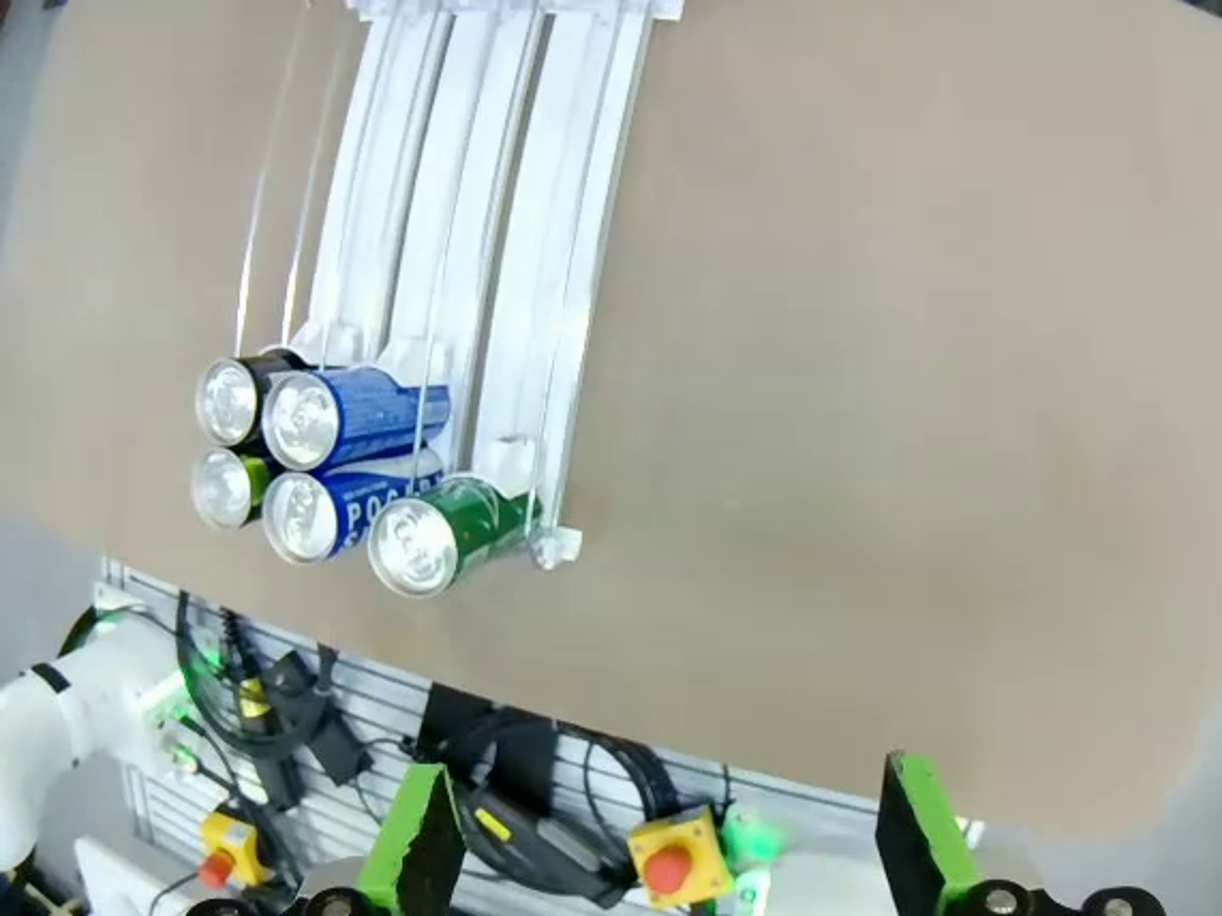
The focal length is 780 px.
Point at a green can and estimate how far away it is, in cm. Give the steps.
Location: (431, 536)
Endpoints: (429, 491), (468, 568)
Size in pixels = √((468 - 429)² + (568 - 491)²) = 86 px
Physical size ≈ 4.4 cm
Depth = focal length · physical size / size in pixels = 780 · 4.4 / 86 = 39.9 cm
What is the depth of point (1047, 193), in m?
0.41
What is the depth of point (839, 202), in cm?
43.5
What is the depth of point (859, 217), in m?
0.43
